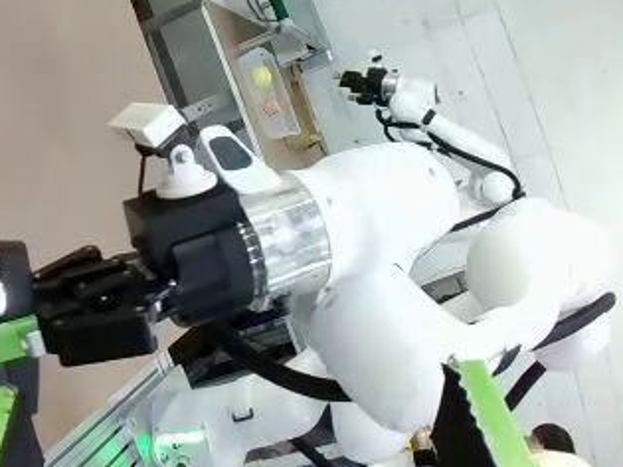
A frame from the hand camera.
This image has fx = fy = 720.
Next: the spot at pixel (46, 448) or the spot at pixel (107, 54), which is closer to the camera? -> the spot at pixel (46, 448)
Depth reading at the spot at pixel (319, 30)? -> about 2.71 metres
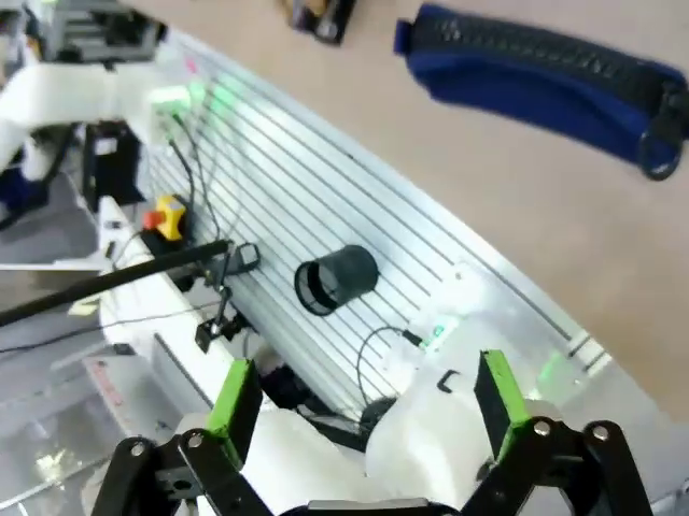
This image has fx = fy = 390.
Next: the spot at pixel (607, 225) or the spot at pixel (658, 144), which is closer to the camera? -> the spot at pixel (658, 144)
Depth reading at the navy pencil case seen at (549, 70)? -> about 0.18 metres
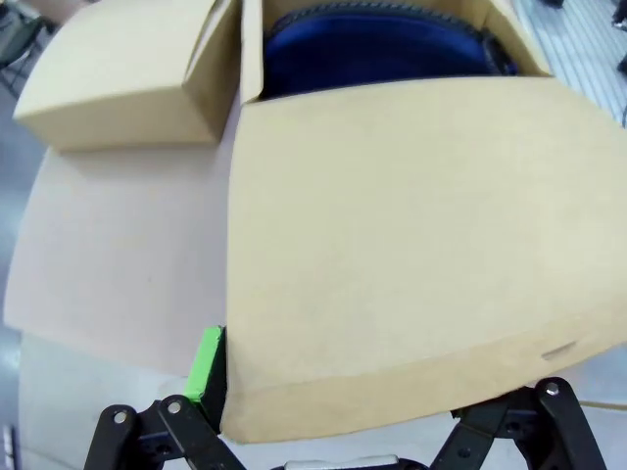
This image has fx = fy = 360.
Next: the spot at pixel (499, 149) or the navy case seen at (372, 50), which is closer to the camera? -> the spot at pixel (499, 149)
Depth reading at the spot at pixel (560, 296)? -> about 0.13 metres
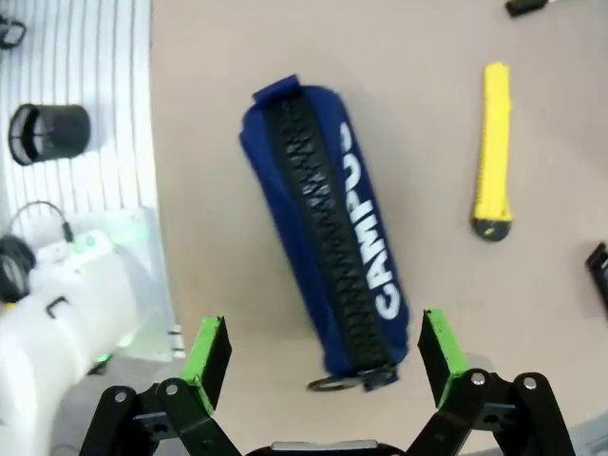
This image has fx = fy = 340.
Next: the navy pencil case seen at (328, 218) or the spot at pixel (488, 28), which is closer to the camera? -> the navy pencil case seen at (328, 218)
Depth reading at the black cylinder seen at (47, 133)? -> about 0.33 metres
